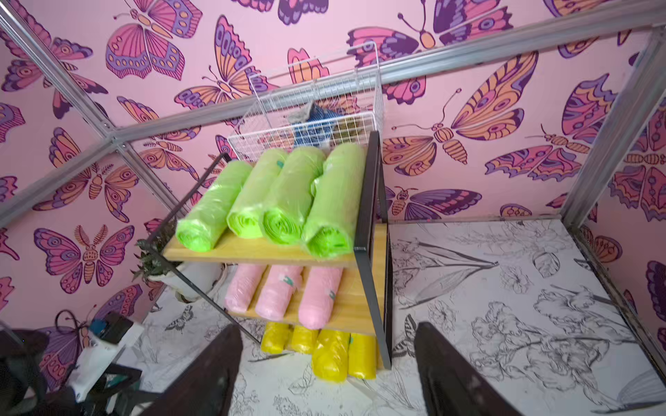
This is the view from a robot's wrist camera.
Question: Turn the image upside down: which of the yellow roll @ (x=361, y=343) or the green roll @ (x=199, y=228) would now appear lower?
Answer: The green roll

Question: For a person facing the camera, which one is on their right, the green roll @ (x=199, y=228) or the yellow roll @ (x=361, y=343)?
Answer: The green roll

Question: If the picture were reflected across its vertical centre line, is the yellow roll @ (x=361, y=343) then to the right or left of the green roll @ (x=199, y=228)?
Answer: Left

